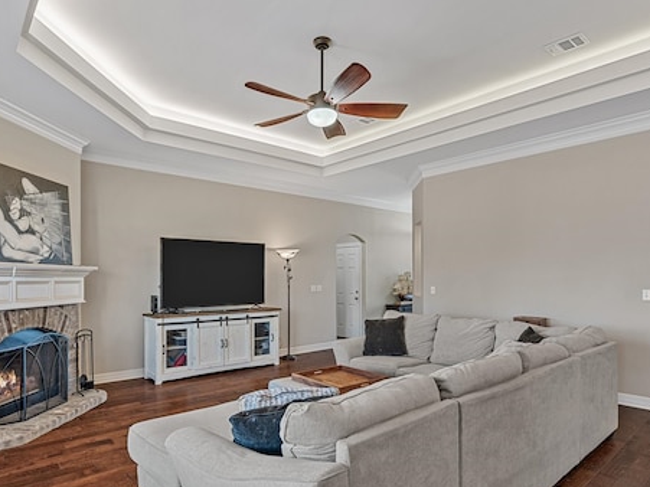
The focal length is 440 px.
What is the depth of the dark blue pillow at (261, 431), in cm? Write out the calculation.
Opposite edges: (229, 421), (282, 421)
True size: about 21.7 cm
Size in pixels = 282 - 229 = 53 px
Depth = focal length * true size / size in pixels = 440 * 21.7 / 53 = 180.2 cm
